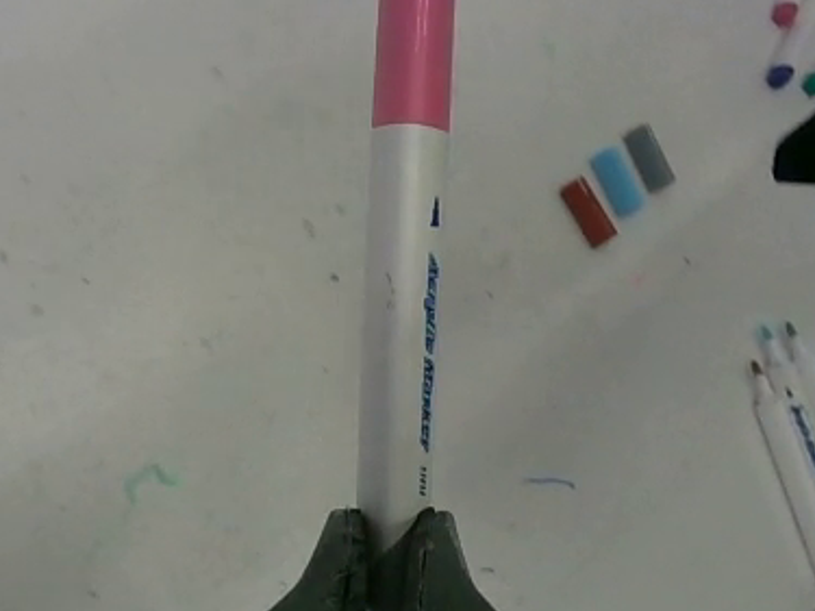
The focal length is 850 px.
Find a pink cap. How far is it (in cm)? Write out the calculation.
Location: (411, 27)
Opposite edges: (379, 24), (453, 28)
Size in the image = √((453 − 379)² + (28 − 24)²) = 74 px
Actual size ≈ 1.1 cm
Depth = focal length × actual size ÷ size in the image = 850 × 1.1 ÷ 74 = 12.6 cm
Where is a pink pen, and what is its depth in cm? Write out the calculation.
Location: (411, 114)
Opposite edges: (365, 296), (435, 299)
Size in the image = √((435 − 365)² + (299 − 296)²) = 70 px
Actual size ≈ 1.1 cm
Depth = focal length × actual size ÷ size in the image = 850 × 1.1 ÷ 70 = 13.4 cm
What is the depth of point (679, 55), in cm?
42.8
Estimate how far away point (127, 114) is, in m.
0.286
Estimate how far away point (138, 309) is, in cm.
27.5
